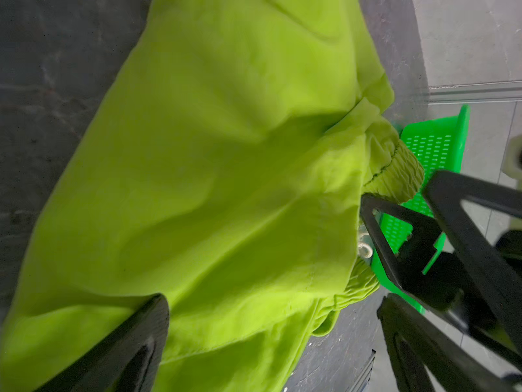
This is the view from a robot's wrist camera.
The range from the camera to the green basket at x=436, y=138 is thirty-nine centimetres.
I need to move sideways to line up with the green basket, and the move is twenty-nine centimetres right.
